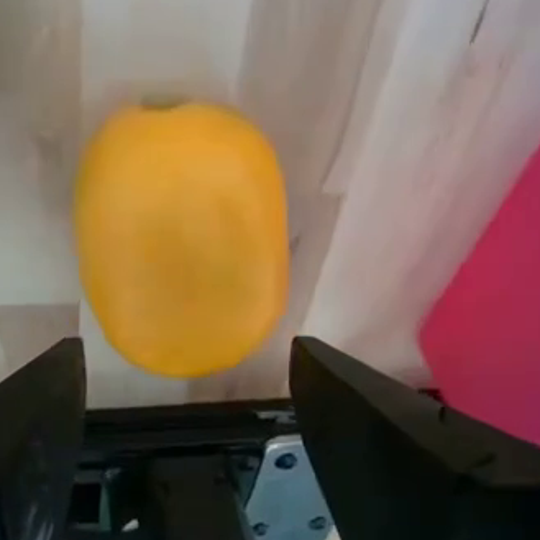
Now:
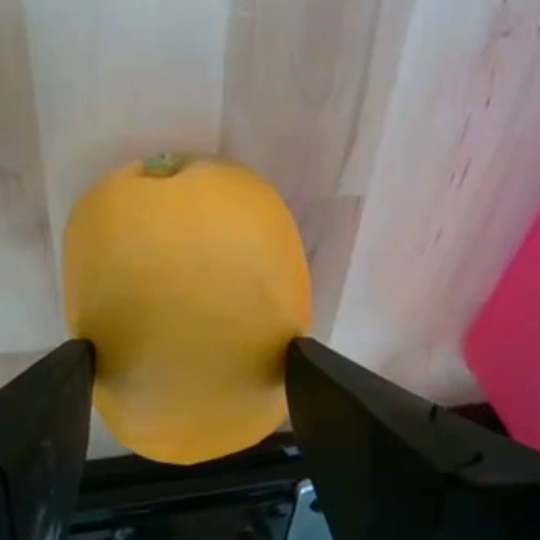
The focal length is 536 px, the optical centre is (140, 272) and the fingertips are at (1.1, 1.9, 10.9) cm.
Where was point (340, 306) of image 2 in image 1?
[316, 290]
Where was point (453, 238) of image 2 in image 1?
[416, 241]
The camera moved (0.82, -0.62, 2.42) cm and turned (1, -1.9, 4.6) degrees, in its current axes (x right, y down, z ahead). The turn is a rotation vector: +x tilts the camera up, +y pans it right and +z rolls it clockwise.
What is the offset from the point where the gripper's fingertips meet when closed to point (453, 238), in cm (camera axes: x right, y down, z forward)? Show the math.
In image 1: (416, 241)
Lens distortion: small
Without the rotation = (416, 241) rotated by (-1, 1.9, -4.6) degrees = (435, 227)
Disparity in x = 435 - 453 = -18 px
Pixels from centre = 435 - 140 = 295 px
Depth = (focal length * move right - pixels from centre * move ahead) / disparity = (536 * 0.82 - 295 * 2.42) / (-18) = (439.52 - 713.9) / (-18) = -274.38 / (-18) = 15.2 cm
Right of the camera = (x - centre x) * depth / focal length = (453 - 140) * 15.2 / 536 = 8.9 cm
Down from the camera = (y - centre y) * depth / focal length = (238 - 272) * 15.2 / 536 = -1.0 cm
Offset = (right, down, depth) - fingertips = (8.9, -1.0, 15.2) - (1.1, 1.9, 10.9) = (7.8, -2.9, 4.3) cm
Between the fingers? no
